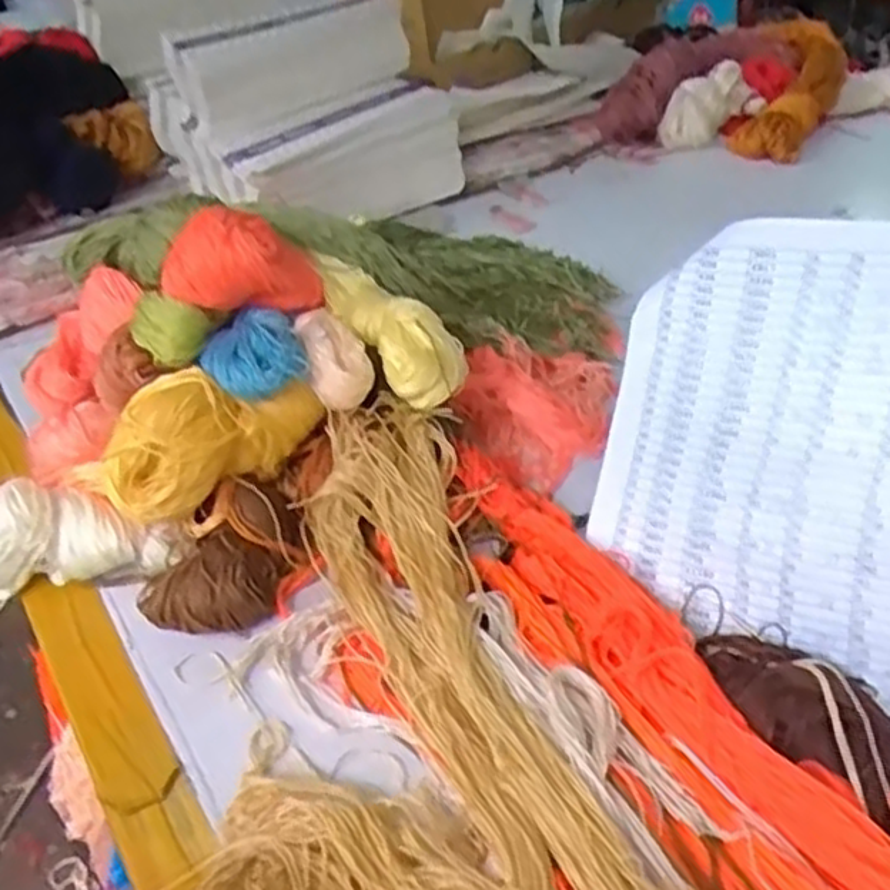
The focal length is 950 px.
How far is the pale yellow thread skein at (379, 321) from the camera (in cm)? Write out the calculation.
Endpoints: (310, 251), (442, 404)
True size ≈ 12.9 cm
Size in the image = √((442 - 310)² + (404 - 251)²) = 202 px
Distance from the camera = focal length × true size / size in the image = 950 × 12.9 / 202 = 60.7 cm
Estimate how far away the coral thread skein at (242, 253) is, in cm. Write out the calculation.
Endpoints: (165, 257), (325, 300)
True size ≈ 10.1 cm
Size in the image = √((325 - 165)² + (300 - 257)²) = 166 px
Distance from the camera = focal length × true size / size in the image = 950 × 10.1 / 166 = 57.8 cm
